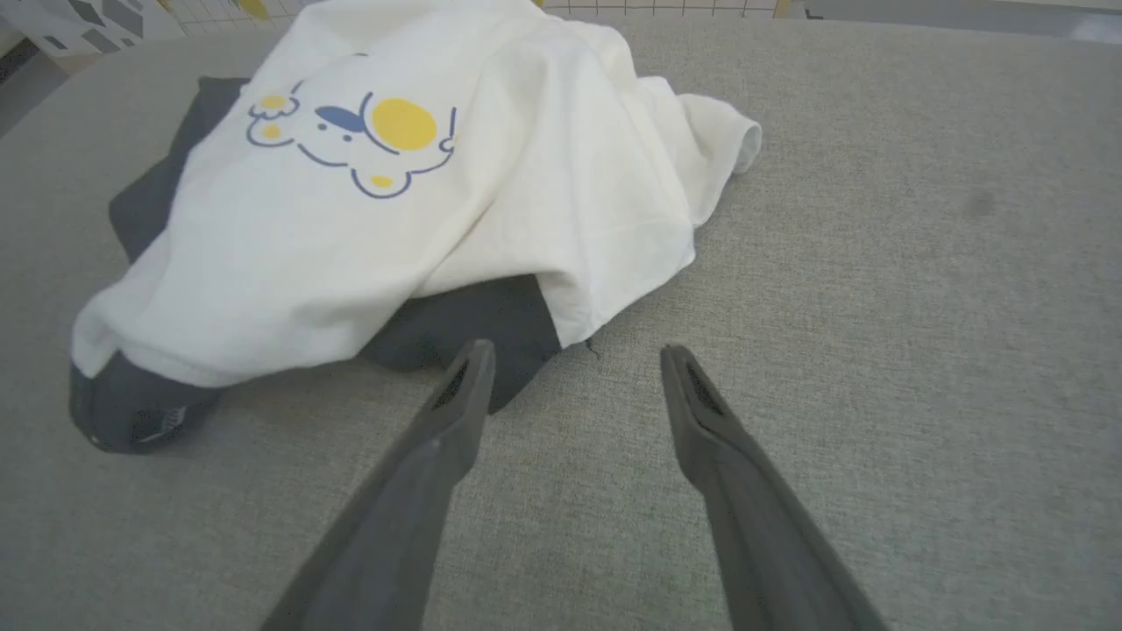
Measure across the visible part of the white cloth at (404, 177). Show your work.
Physical size ≈ 22.0 cm
Opposite edges: (173, 204), (760, 137)
Size in the image = √((760 − 173)² + (204 − 137)²) = 591 px
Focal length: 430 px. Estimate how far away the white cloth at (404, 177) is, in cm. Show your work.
Depth = focal length × physical size ÷ size in the image = 430 × 22.0 ÷ 591 = 16.0 cm
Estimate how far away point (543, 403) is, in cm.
16.0
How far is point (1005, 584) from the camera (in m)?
0.12
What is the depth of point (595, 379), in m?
0.16
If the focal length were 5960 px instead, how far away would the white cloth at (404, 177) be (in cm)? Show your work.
Depth = focal length × physical size ÷ size in the image = 5960 × 22.0 ÷ 591 = 221.9 cm
